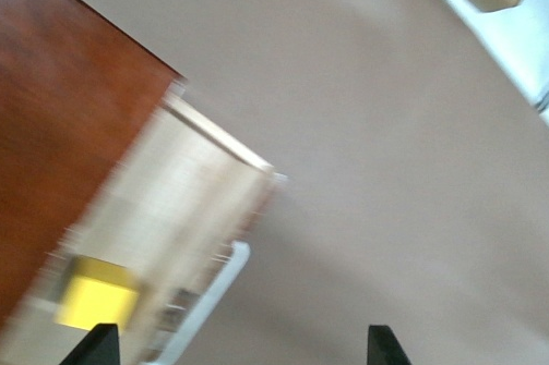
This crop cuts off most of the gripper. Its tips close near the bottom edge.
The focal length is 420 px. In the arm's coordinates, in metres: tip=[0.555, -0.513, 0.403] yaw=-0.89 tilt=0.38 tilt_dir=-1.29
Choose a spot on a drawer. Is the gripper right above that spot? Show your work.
Drawer: at (172, 210)
Spot straight below the gripper: (149, 169)
Offset right in the image ≈ 0.025 m
Offset up in the image ≈ -0.058 m
Image right, in the arm's axes = (cos(yaw), sin(yaw)) = (cos(-0.89), sin(-0.89)) = (0.629, -0.777)
Image up, in the arm's axes = (-sin(yaw), cos(yaw)) = (0.777, 0.629)
Move = offset right × image right + offset up × image up = 0.025 × (0.629, -0.777) + (-0.058) × (0.777, 0.629) = (-0.029, -0.056) m
Target = tip + move = (0.555, -0.513) + (-0.029, -0.056) = (0.526, -0.569) m
Distance to move = √((-0.029)² + (-0.056)²) = 0.063 m
Lined up (within 0.02 m)? 0.063 ≥ 0.02, so no
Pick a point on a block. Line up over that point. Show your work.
Block: at (96, 291)
Spot straight below the gripper: (149, 169)
Offset right in the image ≈ -0.069 m
Offset up in the image ≈ -0.085 m
Image right, in the arm's axes = (cos(yaw), sin(yaw)) = (cos(-0.89), sin(-0.89)) = (0.629, -0.777)
Image up, in the arm's axes = (-sin(yaw), cos(yaw)) = (0.777, 0.629)
Move = offset right × image right + offset up × image up = -0.069 × (0.629, -0.777) + (-0.085) × (0.777, 0.629) = (-0.109, 0.000) m
Target = tip + move = (0.555, -0.513) + (-0.109, 0.000) = (0.446, -0.513) m
Distance to move = √((-0.109)² + 0.000²) = 0.109 m
Lined up before the move (within 0.02 m)? 0.109 ≥ 0.02, so no
